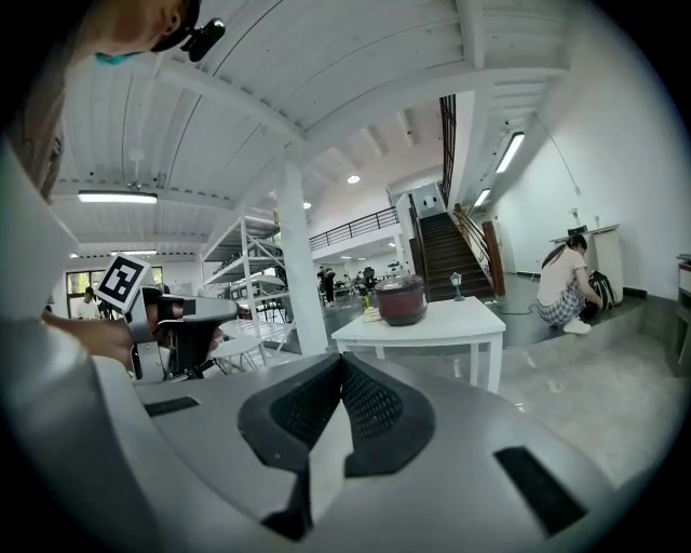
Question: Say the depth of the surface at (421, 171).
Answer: About 20.5 feet.

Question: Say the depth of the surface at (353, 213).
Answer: About 26.5 feet.

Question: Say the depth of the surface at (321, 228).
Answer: About 29.3 feet.

